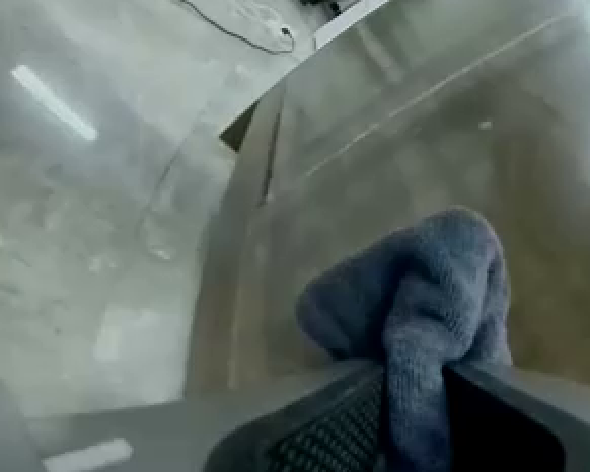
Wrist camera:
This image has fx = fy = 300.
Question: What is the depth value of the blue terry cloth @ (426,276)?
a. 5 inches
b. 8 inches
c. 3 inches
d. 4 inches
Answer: d

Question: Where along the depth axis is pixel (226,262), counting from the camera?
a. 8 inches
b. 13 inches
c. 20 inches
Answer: b

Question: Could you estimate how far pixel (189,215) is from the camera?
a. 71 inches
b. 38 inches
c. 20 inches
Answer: c

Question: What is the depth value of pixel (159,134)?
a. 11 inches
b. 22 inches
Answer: b

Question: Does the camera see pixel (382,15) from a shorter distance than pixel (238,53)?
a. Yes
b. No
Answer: a

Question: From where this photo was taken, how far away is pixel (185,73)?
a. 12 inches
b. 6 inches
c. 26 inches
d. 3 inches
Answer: c

